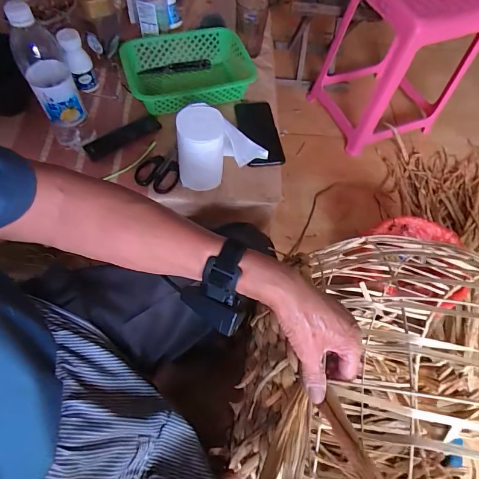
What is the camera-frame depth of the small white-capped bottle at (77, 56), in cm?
66.4
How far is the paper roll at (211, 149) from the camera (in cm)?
58.3
